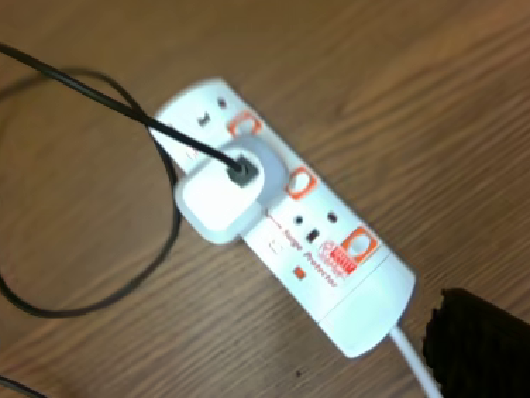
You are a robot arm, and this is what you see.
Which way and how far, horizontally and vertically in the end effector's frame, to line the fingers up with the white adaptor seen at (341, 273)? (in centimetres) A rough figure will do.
right 8 centimetres, down 12 centimetres
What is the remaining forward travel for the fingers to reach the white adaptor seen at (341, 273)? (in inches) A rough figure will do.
around 6 inches
